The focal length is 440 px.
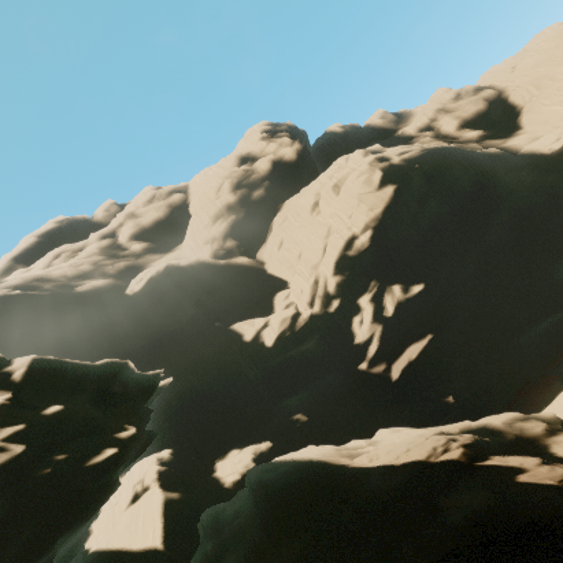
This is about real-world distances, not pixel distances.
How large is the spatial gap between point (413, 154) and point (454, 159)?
620cm

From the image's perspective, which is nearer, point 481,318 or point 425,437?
point 425,437

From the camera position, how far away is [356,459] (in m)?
20.4

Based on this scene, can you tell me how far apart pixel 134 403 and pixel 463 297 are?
154 ft

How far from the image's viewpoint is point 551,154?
65756 mm

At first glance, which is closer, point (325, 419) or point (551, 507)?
point (551, 507)

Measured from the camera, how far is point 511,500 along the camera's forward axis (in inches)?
569

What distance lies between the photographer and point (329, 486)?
63.8 feet

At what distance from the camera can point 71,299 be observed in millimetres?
68390

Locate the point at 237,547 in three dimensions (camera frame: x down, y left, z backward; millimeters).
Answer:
(12508, 2005, -20076)

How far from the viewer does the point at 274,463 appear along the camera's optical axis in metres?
22.2

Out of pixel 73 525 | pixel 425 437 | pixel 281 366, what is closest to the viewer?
pixel 73 525

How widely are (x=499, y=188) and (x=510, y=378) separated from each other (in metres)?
26.5

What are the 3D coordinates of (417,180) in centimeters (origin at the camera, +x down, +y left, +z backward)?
(-1398, -1906, -6069)

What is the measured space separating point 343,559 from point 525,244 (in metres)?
53.5

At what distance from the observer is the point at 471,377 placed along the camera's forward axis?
4969cm

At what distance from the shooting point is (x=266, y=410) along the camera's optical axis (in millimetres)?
49967

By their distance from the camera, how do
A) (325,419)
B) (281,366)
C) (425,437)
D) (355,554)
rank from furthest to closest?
(281,366), (325,419), (425,437), (355,554)

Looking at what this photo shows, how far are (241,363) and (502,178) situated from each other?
43.7m

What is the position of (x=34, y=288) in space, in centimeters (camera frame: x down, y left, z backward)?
(127, 3780, -7071)

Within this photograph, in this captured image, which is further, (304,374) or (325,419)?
(304,374)

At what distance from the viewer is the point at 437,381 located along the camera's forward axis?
50.0 m

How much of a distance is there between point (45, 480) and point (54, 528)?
1.14 metres
